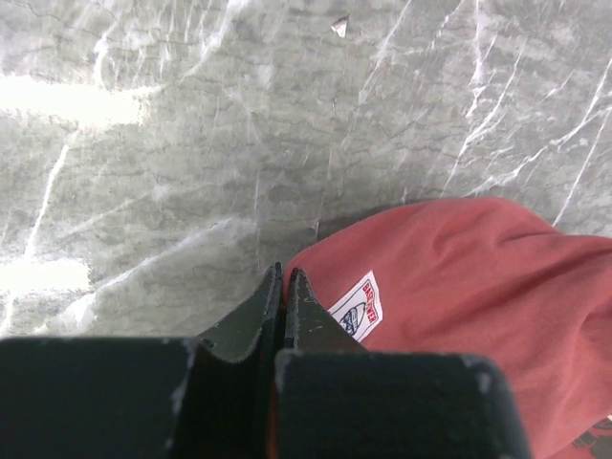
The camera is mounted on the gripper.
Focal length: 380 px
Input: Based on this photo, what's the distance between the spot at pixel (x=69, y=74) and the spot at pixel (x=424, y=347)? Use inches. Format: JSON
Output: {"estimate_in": 8.2}
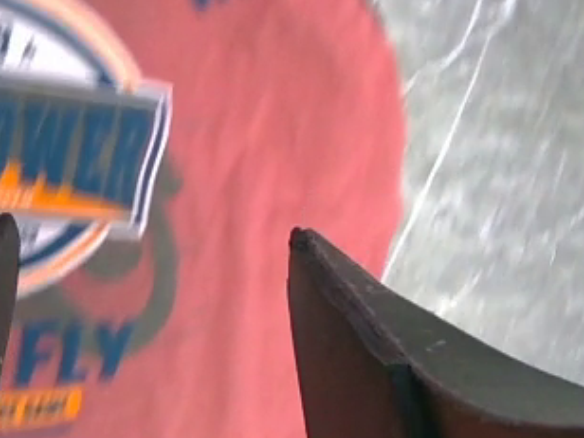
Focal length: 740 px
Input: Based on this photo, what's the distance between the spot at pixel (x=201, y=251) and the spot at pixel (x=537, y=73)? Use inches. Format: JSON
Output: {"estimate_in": 10.7}
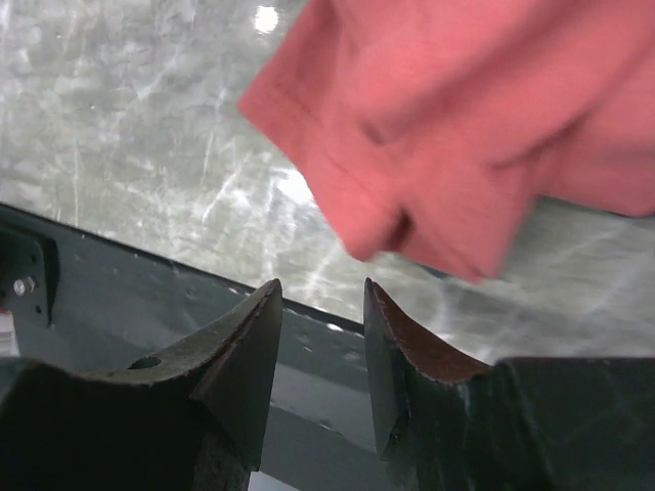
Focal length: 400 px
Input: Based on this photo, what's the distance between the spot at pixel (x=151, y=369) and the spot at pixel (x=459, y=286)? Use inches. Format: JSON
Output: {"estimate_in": 5.5}
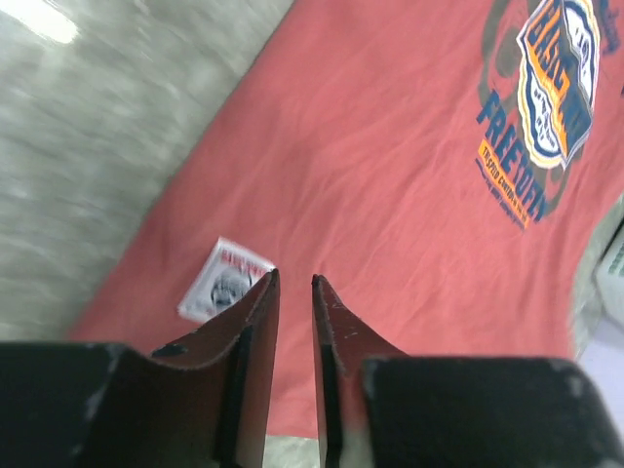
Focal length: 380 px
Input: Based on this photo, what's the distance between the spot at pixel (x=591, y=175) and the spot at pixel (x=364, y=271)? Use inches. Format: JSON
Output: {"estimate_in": 14.0}
